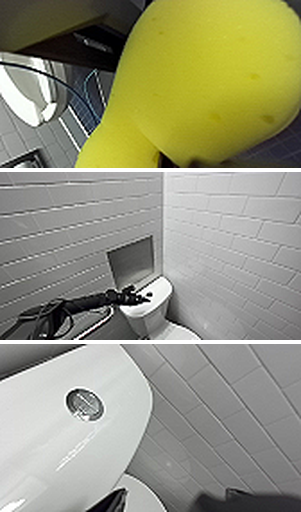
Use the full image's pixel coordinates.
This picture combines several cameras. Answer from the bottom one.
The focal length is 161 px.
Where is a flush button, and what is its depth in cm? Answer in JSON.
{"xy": [85, 403], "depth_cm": 25.3}
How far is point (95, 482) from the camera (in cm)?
21.2
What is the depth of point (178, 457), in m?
0.613
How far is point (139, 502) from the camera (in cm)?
66.1
